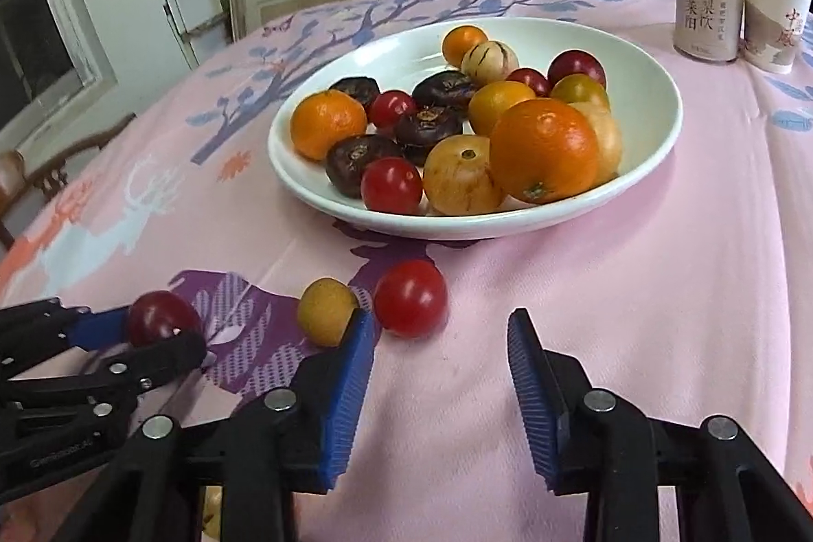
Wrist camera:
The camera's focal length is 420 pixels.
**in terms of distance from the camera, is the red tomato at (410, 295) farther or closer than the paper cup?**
closer

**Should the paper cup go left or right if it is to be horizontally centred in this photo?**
left

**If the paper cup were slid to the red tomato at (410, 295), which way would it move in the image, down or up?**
down

